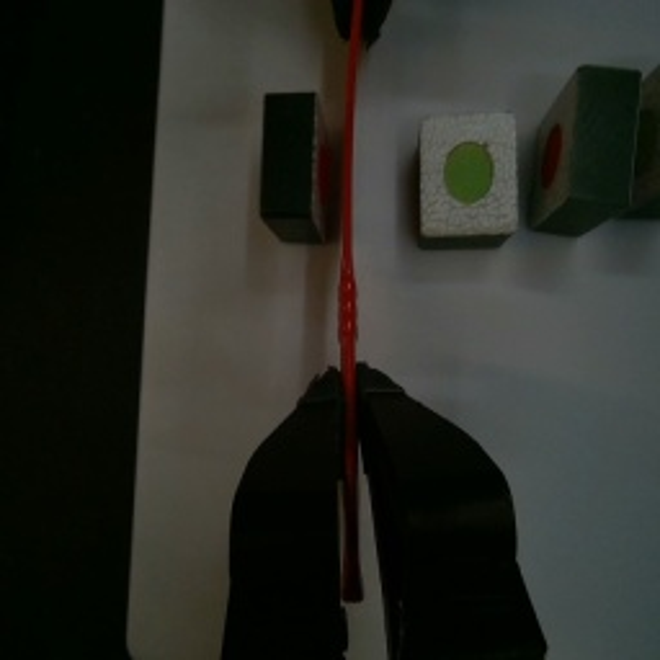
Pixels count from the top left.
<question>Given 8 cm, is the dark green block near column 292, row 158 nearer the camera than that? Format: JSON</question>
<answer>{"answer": false}</answer>
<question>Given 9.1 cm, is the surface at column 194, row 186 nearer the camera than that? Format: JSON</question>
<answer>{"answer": false}</answer>
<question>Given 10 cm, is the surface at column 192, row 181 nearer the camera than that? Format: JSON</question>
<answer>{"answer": false}</answer>
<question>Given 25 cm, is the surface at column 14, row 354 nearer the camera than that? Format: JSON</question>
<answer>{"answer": true}</answer>
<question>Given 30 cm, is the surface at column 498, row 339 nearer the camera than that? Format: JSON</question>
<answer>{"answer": true}</answer>
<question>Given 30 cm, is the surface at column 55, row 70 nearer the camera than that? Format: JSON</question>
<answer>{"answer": true}</answer>
